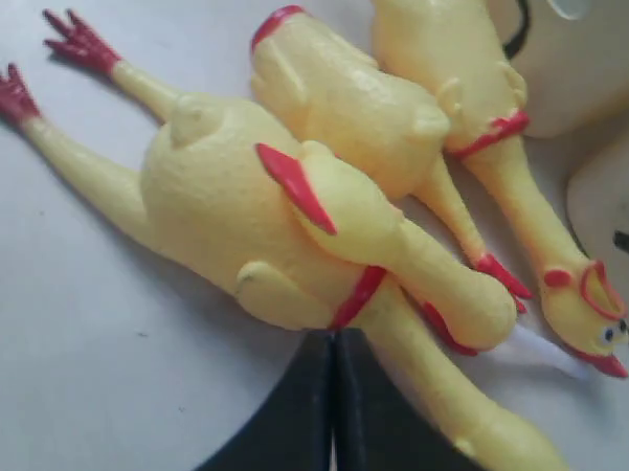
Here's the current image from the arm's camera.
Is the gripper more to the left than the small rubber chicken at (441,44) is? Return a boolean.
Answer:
True
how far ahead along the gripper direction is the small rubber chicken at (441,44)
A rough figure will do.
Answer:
~230 mm.
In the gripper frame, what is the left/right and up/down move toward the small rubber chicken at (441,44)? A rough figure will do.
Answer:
Right 68 mm; up 67 mm.
